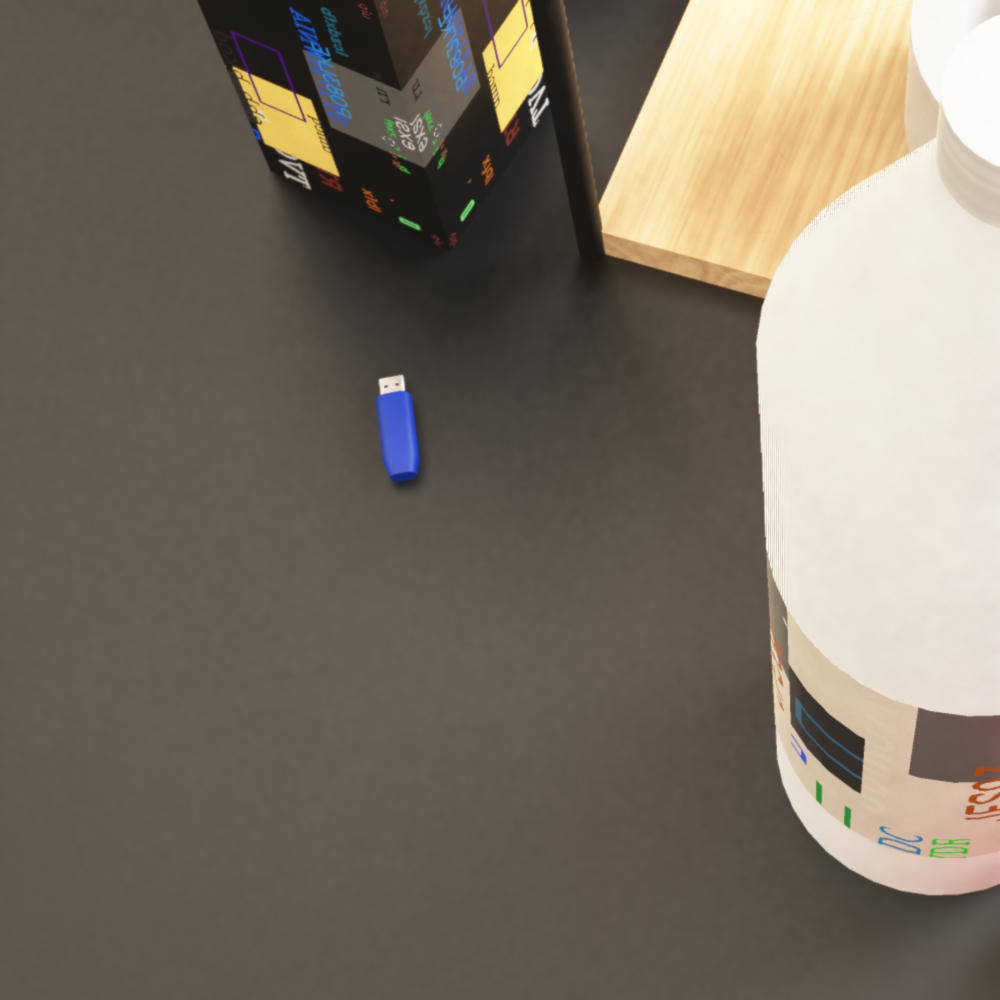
depth check: point column 568, row 59 vs point column 416, row 305, which is farther
(1) point column 416, row 305
(2) point column 568, row 59
-> 1
Which is closer to where the photo was taken from, point column 850, row 838 or point column 394, row 478?
(1) point column 394, row 478
(2) point column 850, row 838
-> 2
The plug @ column 397, row 429 closer than 53 inches to the lens?
(1) Yes
(2) No
-> 1
Estimate how far from the lens point column 351, row 76 is.
(1) 39.7 inches
(2) 67.3 inches
(3) 114.2 inches
(4) 23.4 inches
-> 4
What distance separates point column 90, row 540 from the camera?
(1) 25.2 inches
(2) 36.1 inches
(3) 17.6 inches
-> 1
